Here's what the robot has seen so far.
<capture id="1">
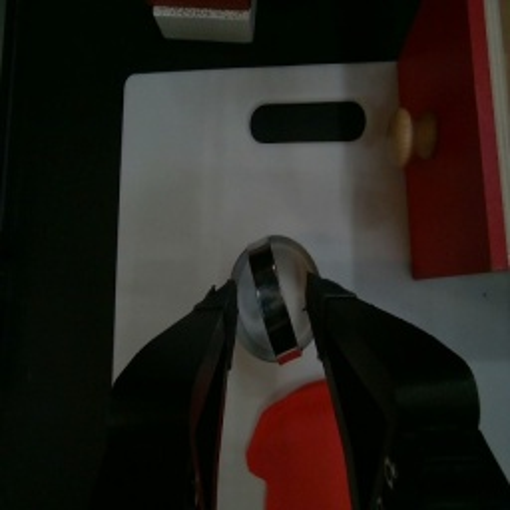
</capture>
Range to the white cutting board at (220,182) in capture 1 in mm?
240 mm
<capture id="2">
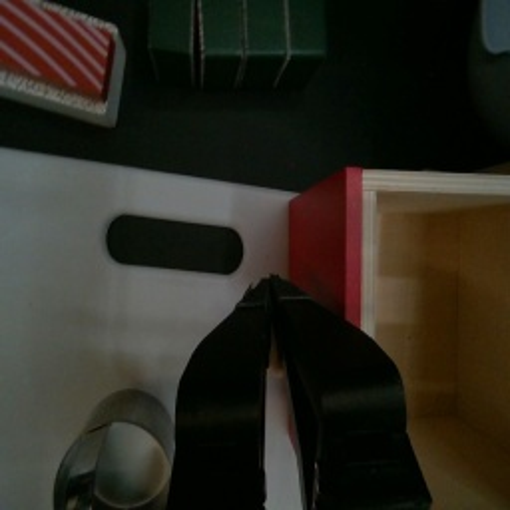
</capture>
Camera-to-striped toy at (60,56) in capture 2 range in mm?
179 mm
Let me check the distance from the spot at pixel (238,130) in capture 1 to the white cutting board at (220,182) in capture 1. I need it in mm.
34 mm
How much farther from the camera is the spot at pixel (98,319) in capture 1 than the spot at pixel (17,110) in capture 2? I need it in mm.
42 mm
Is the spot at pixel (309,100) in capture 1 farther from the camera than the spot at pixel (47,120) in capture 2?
yes
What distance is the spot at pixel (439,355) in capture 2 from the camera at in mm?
233 mm
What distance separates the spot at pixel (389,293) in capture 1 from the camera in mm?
221 mm
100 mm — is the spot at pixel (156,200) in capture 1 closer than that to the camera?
no
